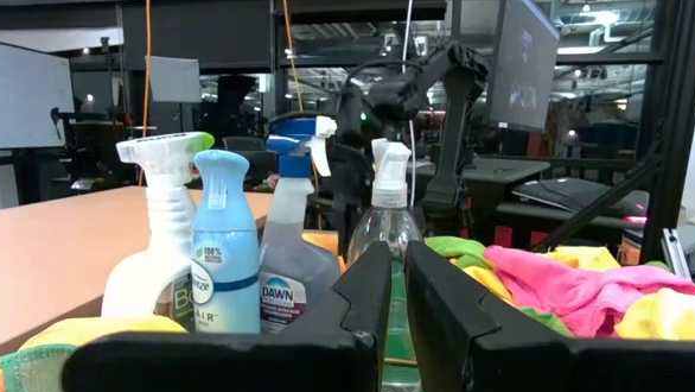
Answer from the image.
Tell me how far into the scene the point at (172, 26) sits, measured from the camera.
A: 7459 mm B: 3439 mm
-> B
What's the depth of the point at (623, 185) in this frame?
A: 1818 mm B: 644 mm C: 1082 mm
-> B
If I'm looking through this camera, how far away is the point at (212, 207)?
A: 325 mm B: 183 mm C: 103 mm D: 58 mm
-> A
Kindly provide the distance between the point at (633, 107) and the point at (623, 185).
A: 3537 mm B: 1769 mm C: 5001 mm D: 2502 mm
-> A
Please tell me the depth of the point at (257, 187) as seen from the camera.
A: 2122 mm B: 1168 mm
-> A
Which is the far one, the point at (201, 214) or the point at (633, 107)?
A: the point at (201, 214) B: the point at (633, 107)
-> B
How far into the scene is the point at (554, 288), counting from the camera?
A: 464 mm B: 247 mm
-> A
Between the point at (257, 187) and the point at (172, 26), what's the distance?
A: 2241 mm B: 4465 mm
-> A
